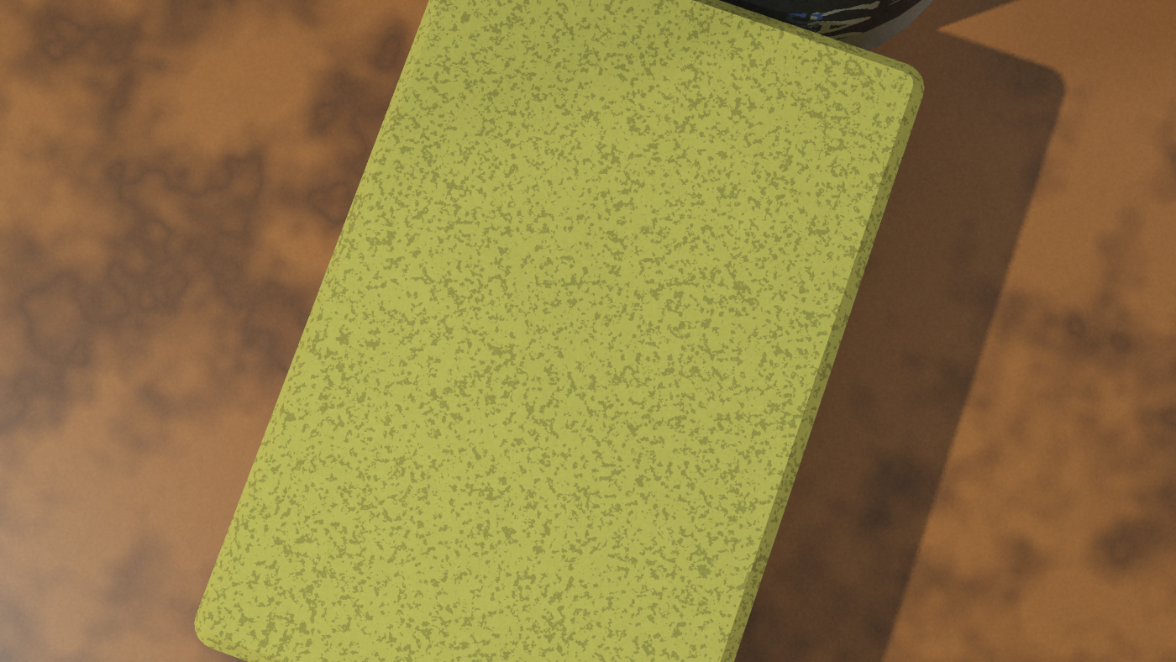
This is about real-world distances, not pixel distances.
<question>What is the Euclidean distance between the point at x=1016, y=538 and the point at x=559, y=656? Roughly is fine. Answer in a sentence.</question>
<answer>A string stretched from the point at x=1016, y=538 to the point at x=559, y=656 would measure 9 cm.</answer>
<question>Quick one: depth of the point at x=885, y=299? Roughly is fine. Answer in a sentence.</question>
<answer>The camera's distance to the point at x=885, y=299 comes out to 27 cm.</answer>
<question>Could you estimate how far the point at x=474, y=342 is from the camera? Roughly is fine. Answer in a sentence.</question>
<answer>The point at x=474, y=342 appears at a camera distance of 23 cm.</answer>
